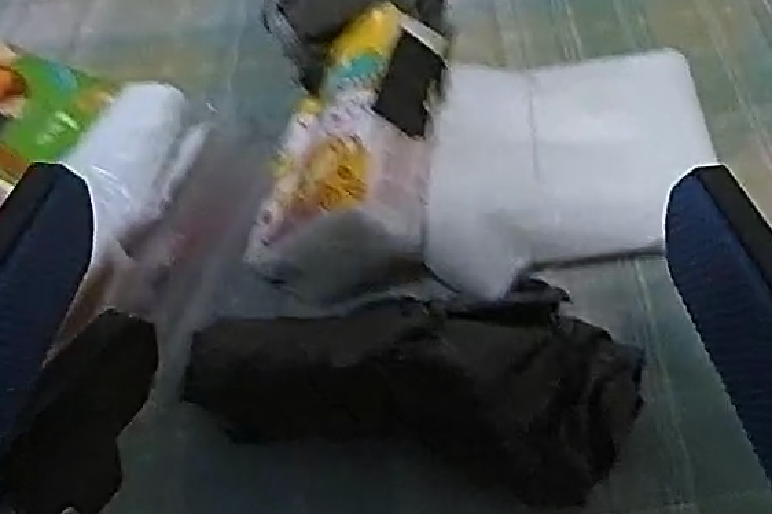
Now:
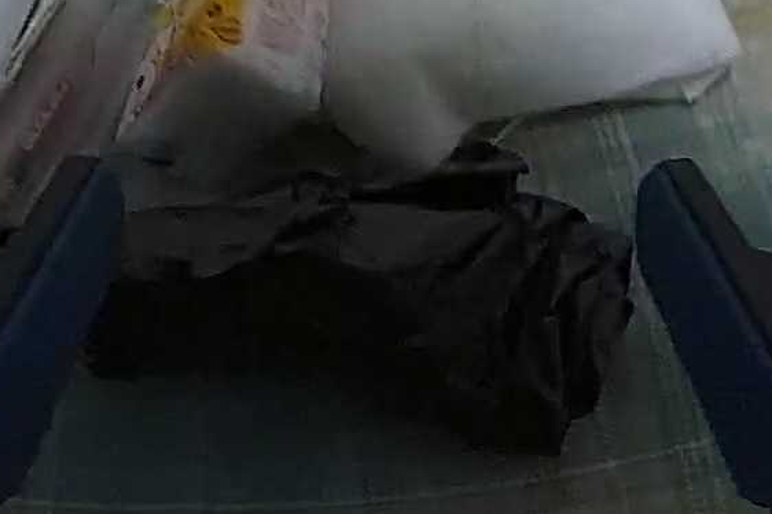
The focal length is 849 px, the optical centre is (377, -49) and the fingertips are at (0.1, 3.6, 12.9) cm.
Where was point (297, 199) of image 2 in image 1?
[406, 315]
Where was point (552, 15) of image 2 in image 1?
[594, 183]
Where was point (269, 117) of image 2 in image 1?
[378, 254]
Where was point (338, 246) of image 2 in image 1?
[432, 351]
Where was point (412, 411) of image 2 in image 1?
[474, 474]
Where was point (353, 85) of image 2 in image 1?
[440, 233]
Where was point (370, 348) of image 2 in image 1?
[444, 425]
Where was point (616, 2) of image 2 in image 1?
[642, 174]
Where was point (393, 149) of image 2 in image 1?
[468, 282]
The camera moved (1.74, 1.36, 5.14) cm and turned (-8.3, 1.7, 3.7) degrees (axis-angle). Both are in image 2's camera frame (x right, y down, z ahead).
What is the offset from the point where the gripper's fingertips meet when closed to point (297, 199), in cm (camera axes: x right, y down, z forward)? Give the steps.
Same point in image 1: (406, 315)
Lens distortion: large, but it has little effect on this depth
With the camera's turn undone = (406, 315) rotated by (8.3, -1.7, -3.7) degrees = (398, 175)
Shift in x = 398 − 297 = 101 px
Pixels from centre = 398 − 377 = 21 px
Depth = (focal length × move right − pixels from centre × move ahead) ÷ shift = (849 × 1.74 − 21 × 5.14) ÷ 101 = (1477.26 − 107.94) ÷ 101 = 1369.32 ÷ 101 = 13.6 cm
Right of the camera = (x − centre x) × depth ÷ focal length = (297 − 377) × 13.6 ÷ 849 = -1.3 cm
Down from the camera = (y − centre y) × depth ÷ focal length = (199 − (-49)) × 13.6 ÷ 849 = 4.0 cm
From the fingertips = (right, down, depth) − fingertips = (-1.3, 4.0, 13.6) − (0.1, 3.6, 12.9) = (-1.4, 0.4, 0.7) cm
Would closing now pinch that exact spot? maybe
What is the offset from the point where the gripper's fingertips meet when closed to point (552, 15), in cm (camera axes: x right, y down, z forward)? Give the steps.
Same point in image 1: (594, 183)
Lens distortion: too large to triangulate
Estimated depth ≈ 16.4 cm
Right of the camera = (x − centre x) × depth ÷ focal length = (552 − 377) × 16.4 ÷ 849 = 3.4 cm
Down from the camera = (y − centre y) × depth ÷ focal length = (15 − (-49)) × 16.4 ÷ 849 = 1.2 cm
From the fingertips = (right, down, depth) − fingertips = (3.4, 1.2, 16.4) − (0.1, 3.6, 12.9) = (3.3, -2.4, 3.5) cm
Would closing now pinch that exact spot? no
